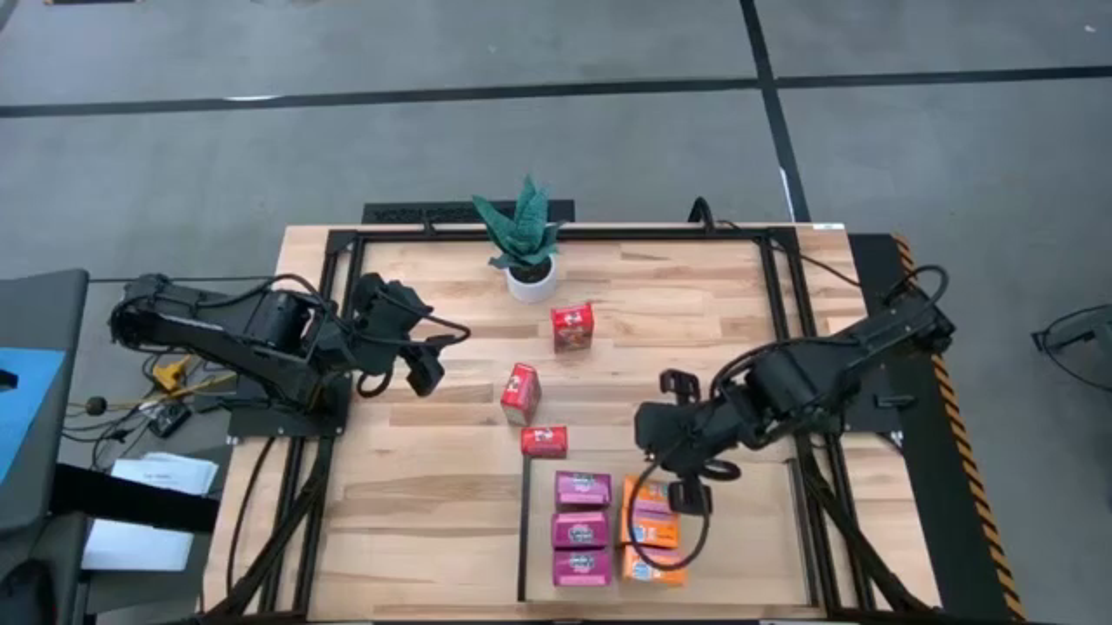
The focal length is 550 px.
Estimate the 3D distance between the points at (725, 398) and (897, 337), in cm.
19.7
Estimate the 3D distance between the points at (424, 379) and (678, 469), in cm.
33.5
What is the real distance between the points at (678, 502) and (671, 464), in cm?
5.9
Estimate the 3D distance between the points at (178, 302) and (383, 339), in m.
0.248
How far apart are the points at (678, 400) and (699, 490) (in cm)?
12.1
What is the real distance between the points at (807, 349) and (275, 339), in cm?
56.3
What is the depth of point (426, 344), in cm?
74.2
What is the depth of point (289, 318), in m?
0.614
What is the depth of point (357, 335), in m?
0.598
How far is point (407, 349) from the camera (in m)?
0.738
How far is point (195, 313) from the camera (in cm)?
63.0
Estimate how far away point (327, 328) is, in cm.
62.3
